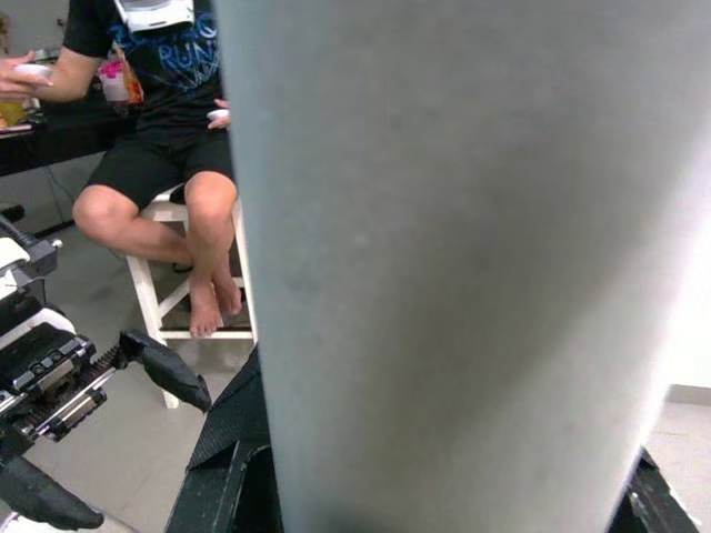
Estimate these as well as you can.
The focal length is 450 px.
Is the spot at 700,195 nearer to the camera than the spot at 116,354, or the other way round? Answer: spot at 700,195
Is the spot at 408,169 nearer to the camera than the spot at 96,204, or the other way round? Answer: spot at 408,169
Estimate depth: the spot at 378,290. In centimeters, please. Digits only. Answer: 4.9
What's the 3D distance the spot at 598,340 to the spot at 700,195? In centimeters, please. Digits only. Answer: 1.8
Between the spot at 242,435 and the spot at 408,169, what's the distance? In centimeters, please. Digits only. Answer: 4.6
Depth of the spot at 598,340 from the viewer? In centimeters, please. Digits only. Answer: 4.9
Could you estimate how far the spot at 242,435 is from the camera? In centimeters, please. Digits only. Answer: 6.6
